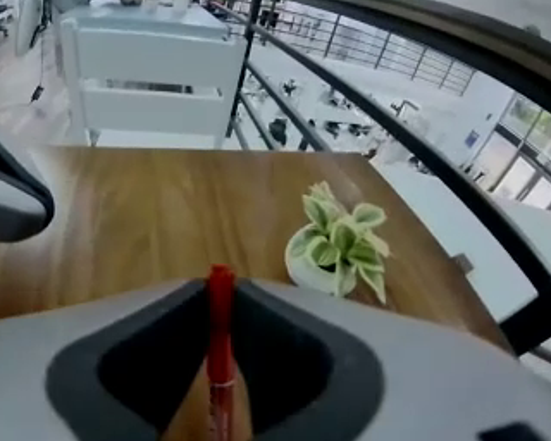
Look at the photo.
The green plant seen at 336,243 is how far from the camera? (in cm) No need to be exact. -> 20
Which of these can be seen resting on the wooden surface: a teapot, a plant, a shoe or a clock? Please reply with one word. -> Plant
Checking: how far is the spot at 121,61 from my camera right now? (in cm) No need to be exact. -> 36
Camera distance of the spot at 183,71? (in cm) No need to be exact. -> 42
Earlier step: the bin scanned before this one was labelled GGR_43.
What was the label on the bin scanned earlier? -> The bin scanned earlier was labelled GGR_43.
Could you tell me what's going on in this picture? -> A gripper holds a red pen-like object above a wooden surface with a small potted plant, beside a railing overlooking a bright indoor space.
